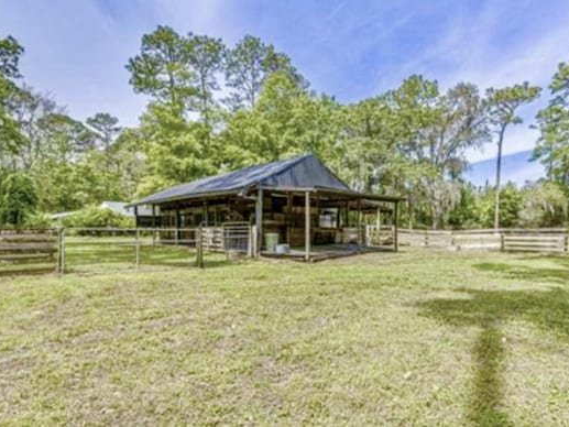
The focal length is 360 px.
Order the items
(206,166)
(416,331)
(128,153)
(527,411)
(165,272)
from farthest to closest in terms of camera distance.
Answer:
(128,153), (206,166), (165,272), (416,331), (527,411)

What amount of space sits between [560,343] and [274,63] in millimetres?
27252

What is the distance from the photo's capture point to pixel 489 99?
25.6 metres

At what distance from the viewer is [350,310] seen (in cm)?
480

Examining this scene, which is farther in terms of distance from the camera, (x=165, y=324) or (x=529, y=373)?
(x=165, y=324)

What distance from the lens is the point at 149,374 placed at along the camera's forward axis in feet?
9.45

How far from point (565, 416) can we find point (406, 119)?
92.0 feet

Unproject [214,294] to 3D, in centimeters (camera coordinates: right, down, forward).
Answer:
(-114, 131, 581)

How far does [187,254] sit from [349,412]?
11.1m

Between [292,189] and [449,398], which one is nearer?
[449,398]

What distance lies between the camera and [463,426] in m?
2.14

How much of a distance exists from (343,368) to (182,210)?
16467 millimetres

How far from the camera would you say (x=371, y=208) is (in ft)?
57.3

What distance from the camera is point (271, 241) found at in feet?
41.3

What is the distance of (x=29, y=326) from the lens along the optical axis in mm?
4136

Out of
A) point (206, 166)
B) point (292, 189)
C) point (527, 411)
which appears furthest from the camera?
point (206, 166)

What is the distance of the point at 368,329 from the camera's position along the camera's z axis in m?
3.99

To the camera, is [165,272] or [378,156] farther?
[378,156]

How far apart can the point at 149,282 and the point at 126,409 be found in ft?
15.3

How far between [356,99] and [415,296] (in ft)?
80.6

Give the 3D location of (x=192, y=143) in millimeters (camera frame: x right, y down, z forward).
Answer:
(-5911, -4487, 22951)

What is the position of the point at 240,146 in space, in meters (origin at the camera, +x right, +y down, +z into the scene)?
(-3.01, -4.58, 24.51)

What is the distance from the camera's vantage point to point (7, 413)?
7.64 feet
